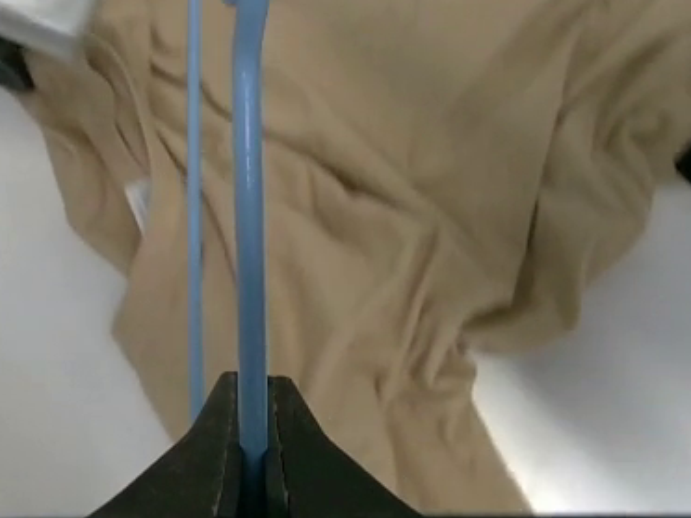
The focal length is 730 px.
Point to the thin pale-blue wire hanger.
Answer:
[247, 104]

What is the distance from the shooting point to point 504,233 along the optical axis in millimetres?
433

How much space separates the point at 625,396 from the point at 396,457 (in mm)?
132

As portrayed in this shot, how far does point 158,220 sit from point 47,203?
0.291 feet

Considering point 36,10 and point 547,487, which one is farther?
point 547,487

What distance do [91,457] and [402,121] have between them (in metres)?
0.274

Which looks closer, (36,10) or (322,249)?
(36,10)

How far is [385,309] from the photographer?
40.5 centimetres

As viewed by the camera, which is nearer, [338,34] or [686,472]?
[686,472]

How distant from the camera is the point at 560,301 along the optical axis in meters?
0.416

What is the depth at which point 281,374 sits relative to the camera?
0.409 m

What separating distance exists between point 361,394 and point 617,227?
16.8 cm

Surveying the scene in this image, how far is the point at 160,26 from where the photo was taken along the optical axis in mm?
474

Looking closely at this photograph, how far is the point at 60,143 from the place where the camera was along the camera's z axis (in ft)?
1.473

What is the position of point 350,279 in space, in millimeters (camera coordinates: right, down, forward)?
(2, 12, 413)

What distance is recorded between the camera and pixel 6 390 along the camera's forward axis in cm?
42.6

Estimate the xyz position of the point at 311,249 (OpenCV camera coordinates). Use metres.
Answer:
(-0.021, -0.005, 0.421)

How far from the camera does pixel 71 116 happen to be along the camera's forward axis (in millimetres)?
448
